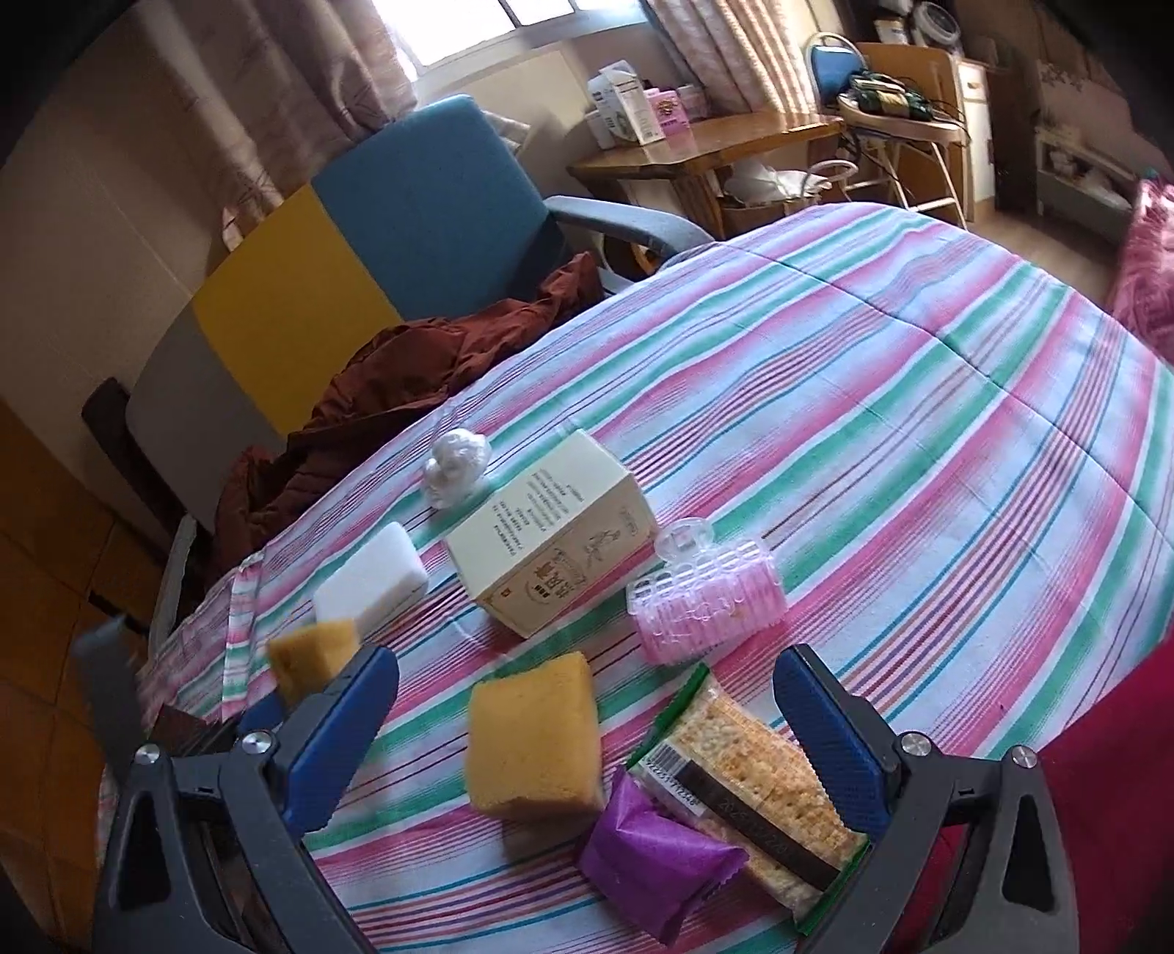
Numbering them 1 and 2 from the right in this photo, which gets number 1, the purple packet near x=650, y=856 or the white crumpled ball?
the purple packet
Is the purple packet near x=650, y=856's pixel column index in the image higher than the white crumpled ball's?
yes
